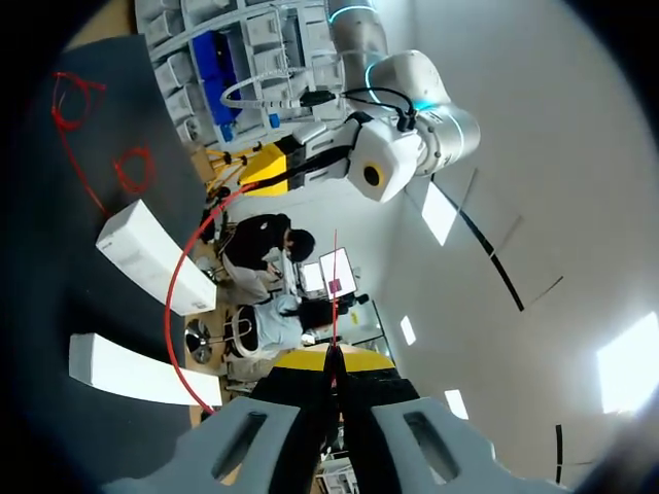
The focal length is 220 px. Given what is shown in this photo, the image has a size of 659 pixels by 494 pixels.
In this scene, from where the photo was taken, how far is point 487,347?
70.57 inches

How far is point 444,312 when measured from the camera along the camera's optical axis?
2.749 meters

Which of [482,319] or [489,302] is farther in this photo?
[482,319]

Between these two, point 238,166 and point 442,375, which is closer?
point 238,166

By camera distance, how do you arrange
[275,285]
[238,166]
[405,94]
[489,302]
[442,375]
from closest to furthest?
[405,94] → [489,302] → [238,166] → [275,285] → [442,375]

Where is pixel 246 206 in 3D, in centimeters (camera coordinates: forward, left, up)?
(268.3, 117.5, 60.2)

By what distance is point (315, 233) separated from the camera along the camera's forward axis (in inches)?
136.52

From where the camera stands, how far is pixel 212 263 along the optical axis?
205.9cm

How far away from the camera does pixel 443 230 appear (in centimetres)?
237.3

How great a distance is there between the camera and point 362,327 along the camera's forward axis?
18.751 feet

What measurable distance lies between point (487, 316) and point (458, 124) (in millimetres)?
2267

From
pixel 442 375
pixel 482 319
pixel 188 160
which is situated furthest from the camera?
pixel 442 375

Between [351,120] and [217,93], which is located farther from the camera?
[217,93]

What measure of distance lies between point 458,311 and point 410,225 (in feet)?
5.161

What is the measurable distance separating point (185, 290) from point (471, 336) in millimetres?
2806

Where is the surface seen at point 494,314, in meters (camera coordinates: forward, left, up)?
(1.664, -1.589, -0.626)

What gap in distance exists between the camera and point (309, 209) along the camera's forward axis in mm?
3048

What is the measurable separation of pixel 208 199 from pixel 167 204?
5.309ft

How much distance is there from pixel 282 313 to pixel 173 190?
1.005 m

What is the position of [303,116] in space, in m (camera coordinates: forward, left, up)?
(1.888, 0.322, 1.370)

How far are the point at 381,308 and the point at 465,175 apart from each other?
491.0cm

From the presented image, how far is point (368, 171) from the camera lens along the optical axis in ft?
0.716

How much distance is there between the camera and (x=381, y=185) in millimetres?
215
